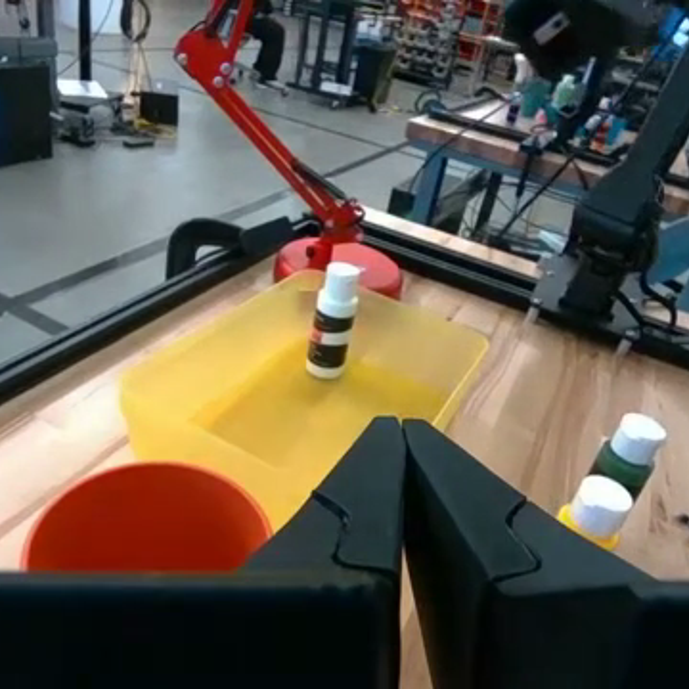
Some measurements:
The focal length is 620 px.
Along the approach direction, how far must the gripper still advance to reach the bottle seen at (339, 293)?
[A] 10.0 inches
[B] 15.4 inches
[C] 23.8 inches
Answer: B
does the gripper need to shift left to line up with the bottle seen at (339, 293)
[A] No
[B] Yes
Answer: B
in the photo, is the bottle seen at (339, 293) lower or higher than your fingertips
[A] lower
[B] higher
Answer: B
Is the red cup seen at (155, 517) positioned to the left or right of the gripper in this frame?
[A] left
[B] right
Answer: A
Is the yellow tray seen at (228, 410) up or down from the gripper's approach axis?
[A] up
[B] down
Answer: B
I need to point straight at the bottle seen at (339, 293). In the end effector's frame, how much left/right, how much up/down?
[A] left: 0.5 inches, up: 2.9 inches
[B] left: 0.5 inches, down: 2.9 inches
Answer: B
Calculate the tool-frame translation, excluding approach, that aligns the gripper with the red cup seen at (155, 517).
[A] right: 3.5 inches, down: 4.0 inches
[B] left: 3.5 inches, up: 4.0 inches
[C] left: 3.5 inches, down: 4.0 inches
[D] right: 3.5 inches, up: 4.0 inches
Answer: C
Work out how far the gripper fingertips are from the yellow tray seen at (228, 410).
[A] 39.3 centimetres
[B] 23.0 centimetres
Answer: A
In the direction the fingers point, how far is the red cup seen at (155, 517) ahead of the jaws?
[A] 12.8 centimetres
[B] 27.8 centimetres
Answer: A
